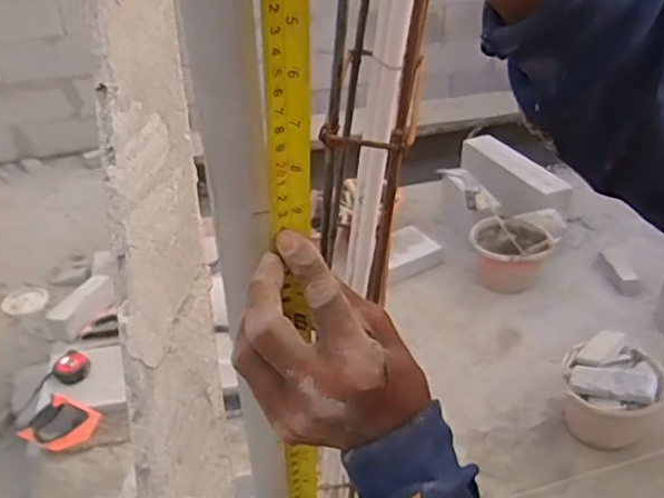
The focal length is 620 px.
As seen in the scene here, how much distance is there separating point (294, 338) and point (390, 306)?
2084 mm

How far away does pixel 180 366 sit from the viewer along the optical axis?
126 mm

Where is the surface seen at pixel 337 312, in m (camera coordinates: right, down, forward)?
(0.003, 0.034, 0.329)

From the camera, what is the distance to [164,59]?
13.5 centimetres

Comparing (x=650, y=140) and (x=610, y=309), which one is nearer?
(x=650, y=140)

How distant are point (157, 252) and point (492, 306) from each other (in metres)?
2.333

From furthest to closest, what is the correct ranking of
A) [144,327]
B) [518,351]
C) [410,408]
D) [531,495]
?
[518,351] > [531,495] > [410,408] > [144,327]

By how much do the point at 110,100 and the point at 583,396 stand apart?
1.763 meters

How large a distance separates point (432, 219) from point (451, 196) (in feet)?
0.458

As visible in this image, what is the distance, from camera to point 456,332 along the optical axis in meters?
2.295

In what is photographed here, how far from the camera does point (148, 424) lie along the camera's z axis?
124 mm

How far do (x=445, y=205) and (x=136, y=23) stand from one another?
9.312 ft

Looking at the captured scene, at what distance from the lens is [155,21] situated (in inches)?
5.33

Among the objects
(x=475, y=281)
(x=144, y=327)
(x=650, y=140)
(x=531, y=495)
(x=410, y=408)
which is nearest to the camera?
(x=144, y=327)

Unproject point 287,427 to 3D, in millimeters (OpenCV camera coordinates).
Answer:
(-24, 96, 335)

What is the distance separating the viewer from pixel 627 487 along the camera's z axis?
166.6cm

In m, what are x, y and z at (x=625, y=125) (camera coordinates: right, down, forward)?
(0.140, -0.059, 0.294)

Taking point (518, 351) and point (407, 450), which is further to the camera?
point (518, 351)

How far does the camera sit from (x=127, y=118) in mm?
131

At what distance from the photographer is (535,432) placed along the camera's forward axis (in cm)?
179.4

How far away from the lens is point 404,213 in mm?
2892

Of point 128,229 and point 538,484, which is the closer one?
point 128,229

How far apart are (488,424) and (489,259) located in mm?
695
